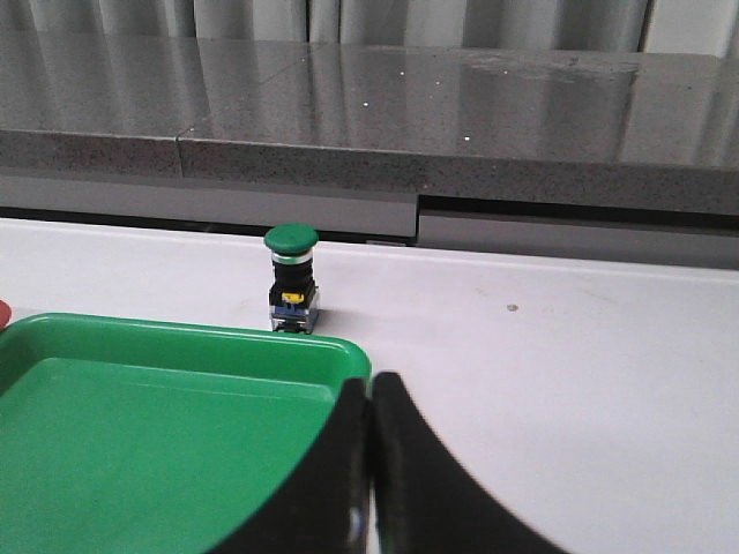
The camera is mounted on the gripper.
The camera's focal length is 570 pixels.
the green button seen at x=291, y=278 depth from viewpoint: 40.4 cm
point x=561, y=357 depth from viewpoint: 40.8 cm
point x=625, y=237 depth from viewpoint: 52.4 cm
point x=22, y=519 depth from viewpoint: 28.6 cm
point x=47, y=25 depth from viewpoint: 109.0 cm
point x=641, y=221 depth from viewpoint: 52.3 cm
